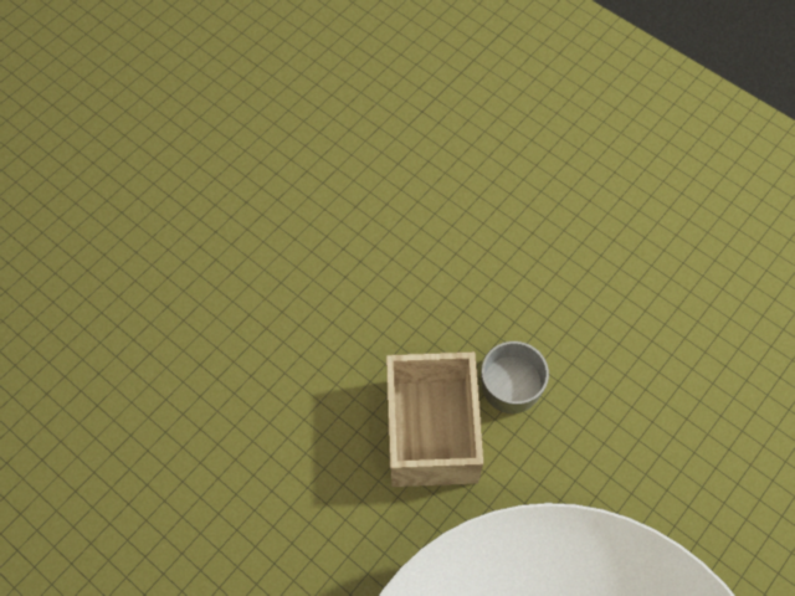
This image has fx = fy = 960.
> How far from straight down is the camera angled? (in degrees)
25
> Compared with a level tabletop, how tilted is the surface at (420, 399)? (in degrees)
0
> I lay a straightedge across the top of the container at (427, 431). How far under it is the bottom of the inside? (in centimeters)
4
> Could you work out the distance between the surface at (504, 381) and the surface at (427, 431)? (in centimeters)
6
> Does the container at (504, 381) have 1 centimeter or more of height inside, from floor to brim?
Yes
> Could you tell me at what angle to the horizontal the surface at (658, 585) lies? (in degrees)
47
